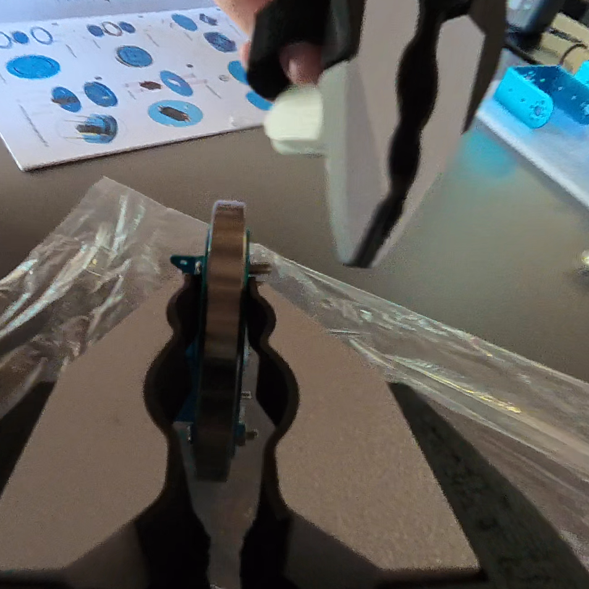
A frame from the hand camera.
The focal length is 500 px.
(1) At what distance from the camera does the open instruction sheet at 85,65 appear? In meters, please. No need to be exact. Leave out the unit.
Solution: 0.40
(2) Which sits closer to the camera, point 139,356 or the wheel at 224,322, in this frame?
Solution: point 139,356
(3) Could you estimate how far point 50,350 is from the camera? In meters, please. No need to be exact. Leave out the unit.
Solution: 0.21
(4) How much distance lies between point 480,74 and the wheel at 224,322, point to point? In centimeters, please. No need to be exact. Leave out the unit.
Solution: 15
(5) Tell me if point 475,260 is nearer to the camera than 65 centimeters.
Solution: Yes
